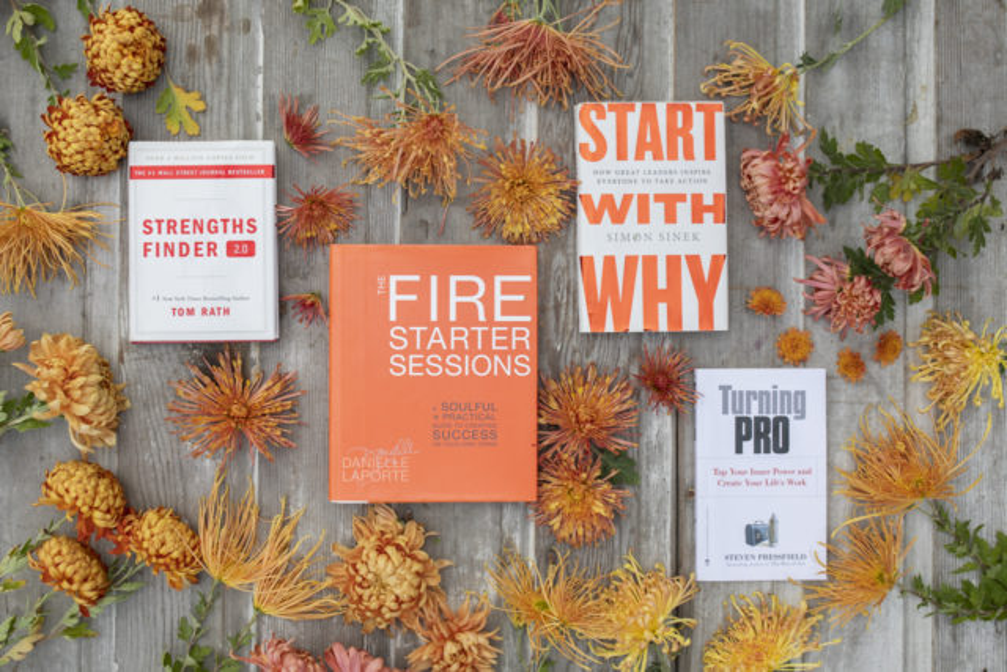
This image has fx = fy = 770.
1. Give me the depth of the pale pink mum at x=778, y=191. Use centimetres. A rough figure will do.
71cm.
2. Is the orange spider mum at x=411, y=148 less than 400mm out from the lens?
No.
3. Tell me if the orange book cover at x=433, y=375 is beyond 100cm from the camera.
No.
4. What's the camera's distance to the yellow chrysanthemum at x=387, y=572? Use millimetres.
679mm.
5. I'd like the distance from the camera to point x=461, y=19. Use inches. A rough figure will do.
29in.
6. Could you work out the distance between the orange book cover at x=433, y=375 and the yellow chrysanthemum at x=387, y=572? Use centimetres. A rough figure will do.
18cm.
